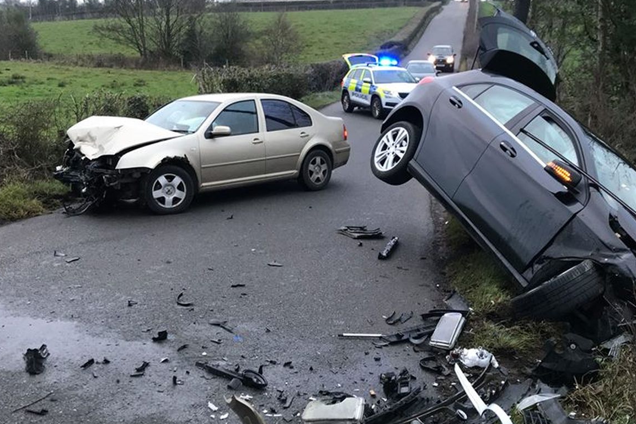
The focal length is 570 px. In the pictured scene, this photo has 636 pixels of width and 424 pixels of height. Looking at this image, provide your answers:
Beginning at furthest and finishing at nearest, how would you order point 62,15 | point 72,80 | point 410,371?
point 62,15 > point 72,80 > point 410,371

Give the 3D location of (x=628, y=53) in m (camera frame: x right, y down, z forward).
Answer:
(6.63, -3.38, 12.03)

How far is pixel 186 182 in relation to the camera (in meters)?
7.89

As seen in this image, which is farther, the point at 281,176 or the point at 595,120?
the point at 595,120

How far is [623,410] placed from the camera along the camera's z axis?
326 centimetres

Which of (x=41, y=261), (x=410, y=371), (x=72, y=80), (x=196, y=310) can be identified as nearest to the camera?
(x=410, y=371)

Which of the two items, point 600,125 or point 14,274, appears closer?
point 14,274

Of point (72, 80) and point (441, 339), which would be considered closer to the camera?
point (441, 339)

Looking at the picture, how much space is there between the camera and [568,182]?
15.4 ft

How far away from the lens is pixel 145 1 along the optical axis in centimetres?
3812

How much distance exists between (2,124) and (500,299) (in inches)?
301

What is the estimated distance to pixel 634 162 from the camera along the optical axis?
444 inches

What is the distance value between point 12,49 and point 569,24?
36.6 meters

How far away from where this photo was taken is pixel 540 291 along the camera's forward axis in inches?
176

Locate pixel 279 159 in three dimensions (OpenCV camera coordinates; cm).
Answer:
(-61, -84, 900)

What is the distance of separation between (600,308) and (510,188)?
133 centimetres

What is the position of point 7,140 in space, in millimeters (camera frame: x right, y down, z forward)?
(-4751, -1091, 8675)

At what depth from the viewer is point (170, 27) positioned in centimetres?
3796

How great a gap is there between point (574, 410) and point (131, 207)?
644 cm

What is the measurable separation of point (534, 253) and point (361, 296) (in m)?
1.62

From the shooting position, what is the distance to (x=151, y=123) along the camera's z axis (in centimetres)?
849

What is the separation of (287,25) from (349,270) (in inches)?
1215

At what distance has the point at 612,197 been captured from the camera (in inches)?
188
